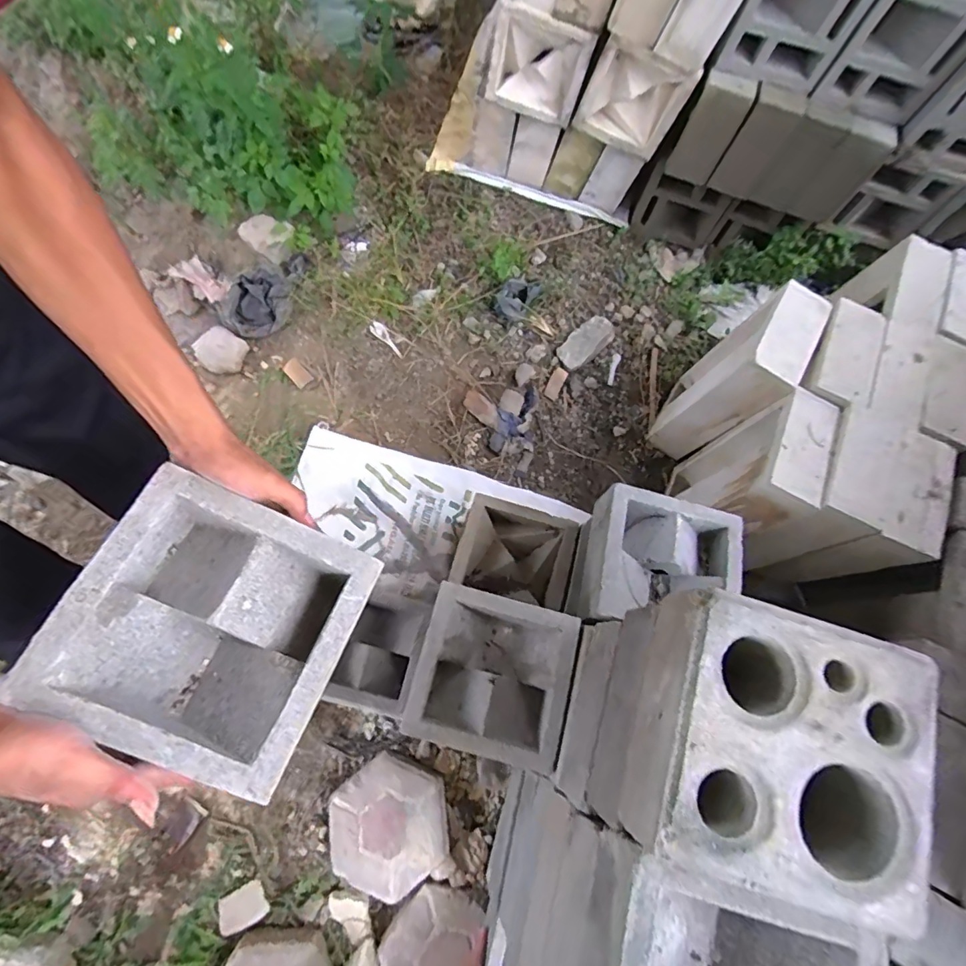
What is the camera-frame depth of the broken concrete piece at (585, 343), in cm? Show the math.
Edges: (560, 363), (611, 321)
Real span across the view ≈ 16.2 cm
Span in pixels = √((611 - 560)² + (363 - 321)²) = 66 px
Focal length ≈ 520 px
Distance from the camera = focal length × real span / span in pixels = 520 × 16.2 / 66 = 127.6 cm
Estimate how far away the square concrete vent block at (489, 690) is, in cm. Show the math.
Edges: (516, 600), (472, 755)
Real span across the view ≈ 22.2 cm
Span in pixels = √((516 - 472)² + (755 - 600)²) = 161 px
Distance from the camera = focal length × real span / span in pixels = 520 × 22.2 / 161 = 71.7 cm
